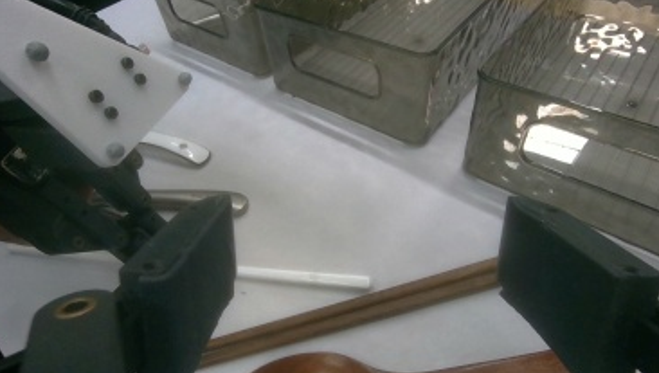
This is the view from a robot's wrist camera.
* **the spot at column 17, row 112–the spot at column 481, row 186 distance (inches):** 9.6
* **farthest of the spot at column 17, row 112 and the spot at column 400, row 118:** spot at column 400, row 118
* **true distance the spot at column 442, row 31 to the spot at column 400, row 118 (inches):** 6.4
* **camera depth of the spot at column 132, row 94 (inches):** 5.9
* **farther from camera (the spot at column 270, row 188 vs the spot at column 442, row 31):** spot at column 442, row 31
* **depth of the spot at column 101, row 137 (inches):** 5.4
